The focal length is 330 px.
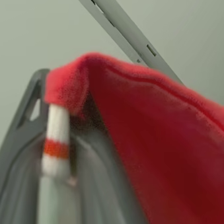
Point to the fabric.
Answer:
[186, 165]

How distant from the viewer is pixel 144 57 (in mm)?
798

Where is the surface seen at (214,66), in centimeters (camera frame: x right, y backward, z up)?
(28.8, -96.7, 13.3)

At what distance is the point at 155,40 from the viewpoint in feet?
2.695

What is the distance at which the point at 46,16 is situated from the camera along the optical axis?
0.618m

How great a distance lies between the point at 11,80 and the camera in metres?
0.555

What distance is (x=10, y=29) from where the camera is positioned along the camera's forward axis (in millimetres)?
562

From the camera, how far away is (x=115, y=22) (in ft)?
2.486

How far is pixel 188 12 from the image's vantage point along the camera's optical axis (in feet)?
3.004

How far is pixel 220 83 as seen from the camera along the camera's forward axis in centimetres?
97.8

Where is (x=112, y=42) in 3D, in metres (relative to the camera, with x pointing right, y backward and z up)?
(0.003, -0.734, 0.159)
